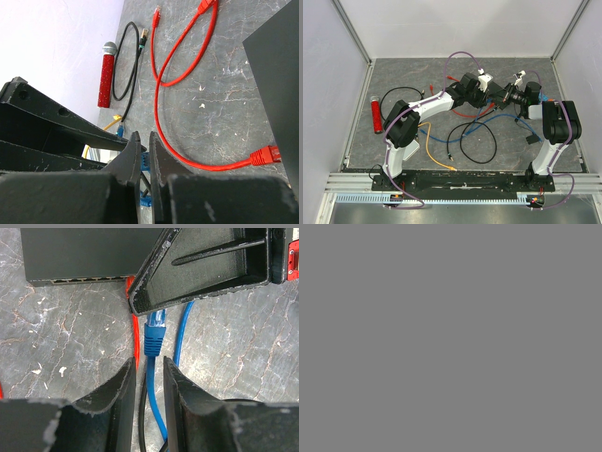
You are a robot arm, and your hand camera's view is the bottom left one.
Tell me the along-axis distance from the gripper's tips to the flat black network switch located at (x=79, y=249). [centimeters] Just the number.
11.7
Give me the side offset to the flat black network switch located at (x=79, y=249), measured from the fingertips. [centimeters]
left 6.9
